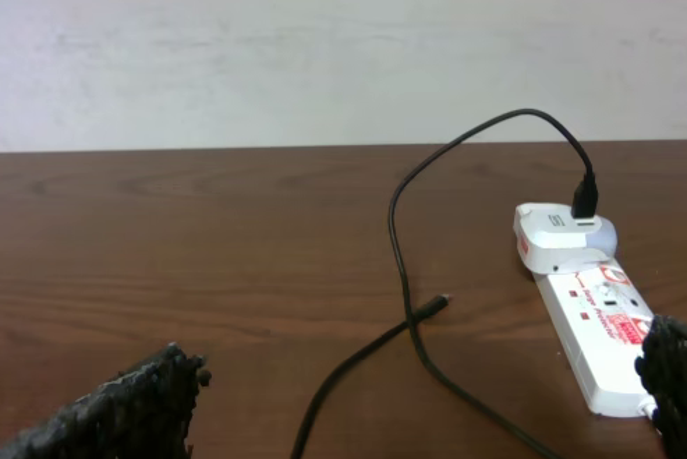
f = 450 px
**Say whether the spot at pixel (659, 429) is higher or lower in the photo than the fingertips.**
The spot at pixel (659, 429) is lower in the photo.

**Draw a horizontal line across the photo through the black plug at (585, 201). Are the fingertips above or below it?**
The fingertips appear below the black plug at (585, 201) in the photo.

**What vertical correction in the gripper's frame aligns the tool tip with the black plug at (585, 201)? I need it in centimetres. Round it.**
Shift 7 centimetres down.

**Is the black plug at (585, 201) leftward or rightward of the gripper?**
It's right for the black plug at (585, 201).

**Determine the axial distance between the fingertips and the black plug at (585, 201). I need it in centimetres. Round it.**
Looks like 24 centimetres.

